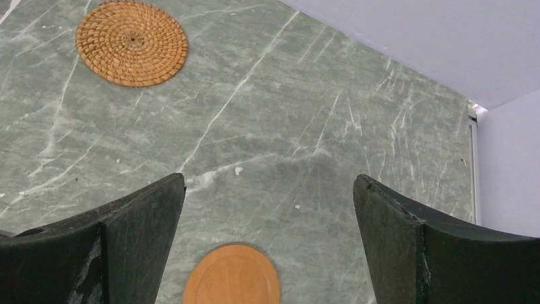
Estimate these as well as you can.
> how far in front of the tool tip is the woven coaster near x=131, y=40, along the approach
roughly 201 mm
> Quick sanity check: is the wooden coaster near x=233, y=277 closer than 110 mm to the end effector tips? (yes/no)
no
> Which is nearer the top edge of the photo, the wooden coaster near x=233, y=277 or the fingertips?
the fingertips
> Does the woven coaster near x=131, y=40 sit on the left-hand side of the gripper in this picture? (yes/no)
yes
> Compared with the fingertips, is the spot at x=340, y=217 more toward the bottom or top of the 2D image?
bottom
